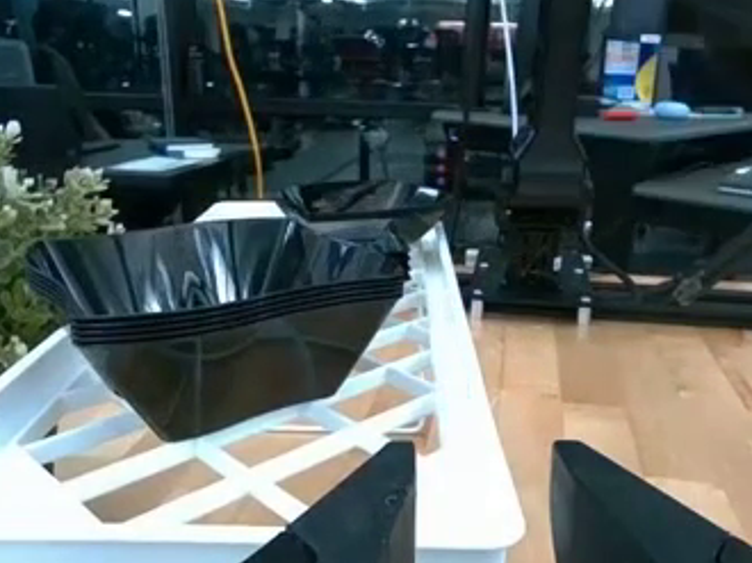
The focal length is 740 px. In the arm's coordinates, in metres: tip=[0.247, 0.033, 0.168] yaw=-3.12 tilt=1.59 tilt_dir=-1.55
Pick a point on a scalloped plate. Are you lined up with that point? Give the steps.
Scalloped plate: pixel (226, 320)
Where the gripper would land if it went straight down: below the image
Error right in the image ≈ -0.056 m
Error up in the image ≈ 0.069 m
Image right, in the arm's axes = (cos(yaw), sin(yaw)) = (cos(-3.12), sin(-3.12)) = (-1.000, -0.022)
Image up, in the arm's axes = (-sin(yaw), cos(yaw)) = (0.022, -1.000)
Move = error right × image right + error up × image up = -0.056 × (-1.000, -0.022) + 0.069 × (0.022, -1.000) = (0.058, -0.068) m
Target = tip + move = (0.247, 0.033) + (0.058, -0.068) = (0.305, -0.035) m
Distance to move = √(0.058² + (-0.068)²) = 0.089 m
Lined up (within 0.02 m)? 0.089 ≥ 0.02, so no
